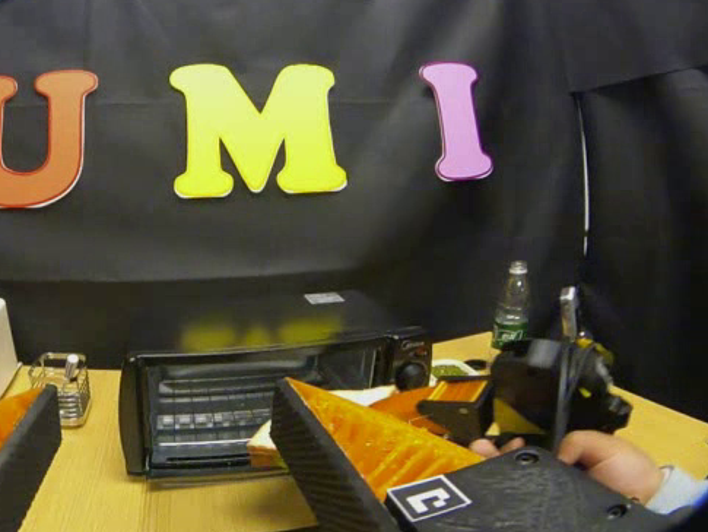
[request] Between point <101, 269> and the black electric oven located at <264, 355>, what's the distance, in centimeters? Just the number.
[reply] 45.4
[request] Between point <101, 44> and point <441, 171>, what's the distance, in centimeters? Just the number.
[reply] 72.5
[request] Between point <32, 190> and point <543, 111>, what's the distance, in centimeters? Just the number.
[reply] 113.6
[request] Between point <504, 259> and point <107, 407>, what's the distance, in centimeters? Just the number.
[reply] 86.9
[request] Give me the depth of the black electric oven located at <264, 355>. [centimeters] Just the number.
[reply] 42.2
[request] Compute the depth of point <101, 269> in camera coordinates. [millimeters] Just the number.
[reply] 708
